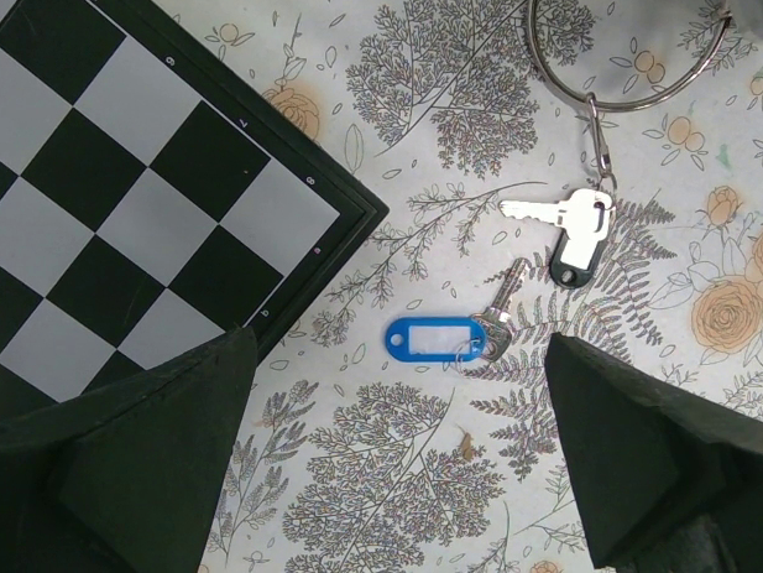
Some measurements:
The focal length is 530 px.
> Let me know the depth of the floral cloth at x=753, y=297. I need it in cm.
27.2 cm
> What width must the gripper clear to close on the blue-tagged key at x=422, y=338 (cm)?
2.2 cm
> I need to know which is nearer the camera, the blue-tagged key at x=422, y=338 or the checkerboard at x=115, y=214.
the checkerboard
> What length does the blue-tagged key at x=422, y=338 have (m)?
0.049 m
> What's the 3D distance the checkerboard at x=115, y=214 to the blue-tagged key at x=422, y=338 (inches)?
5.7 in
